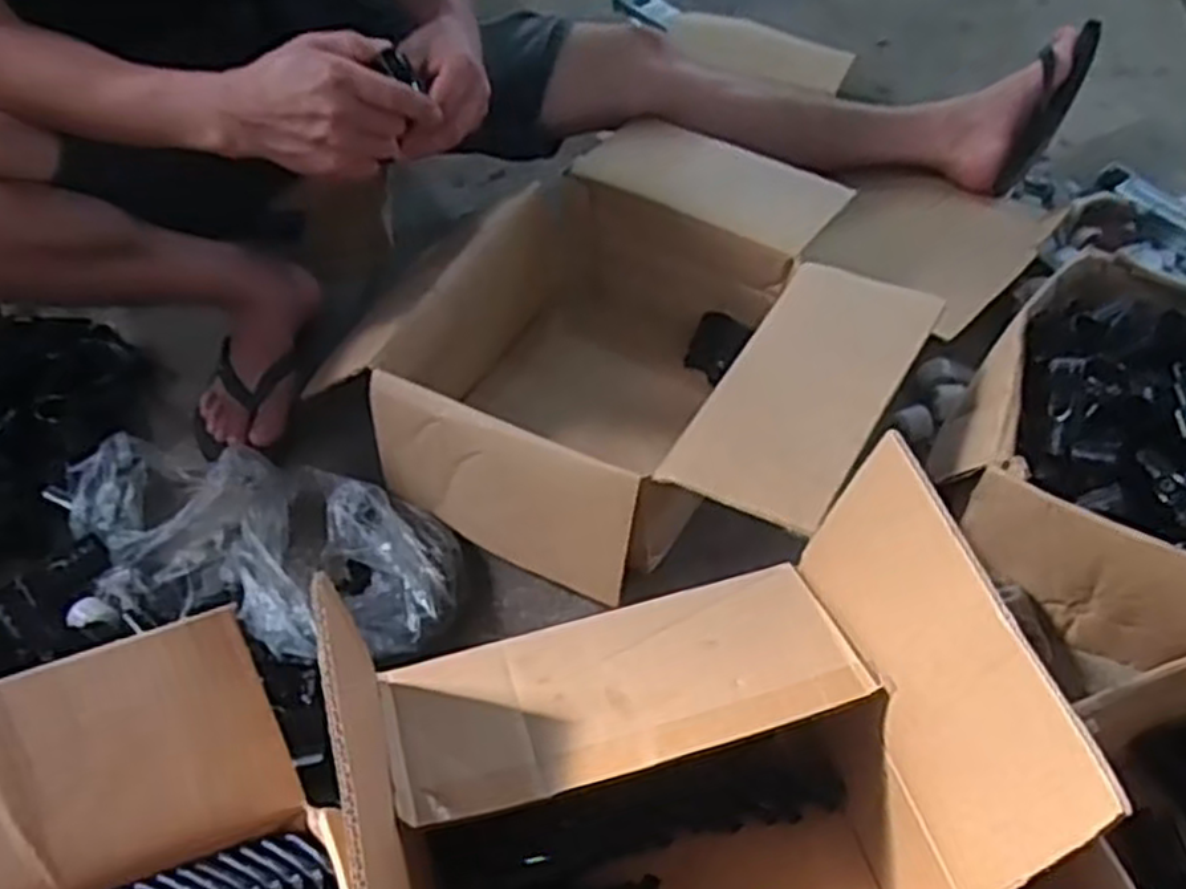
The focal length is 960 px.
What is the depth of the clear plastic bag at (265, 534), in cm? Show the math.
Endpoints: (67, 517), (463, 581)
True span ≈ 35.4 cm
Span in pixels = sqrt((463 - 67)^2 + (581 - 517)^2) = 401 px
Depth = focal length * true span / span in pixels = 960 * 35.4 / 401 = 84.7 cm
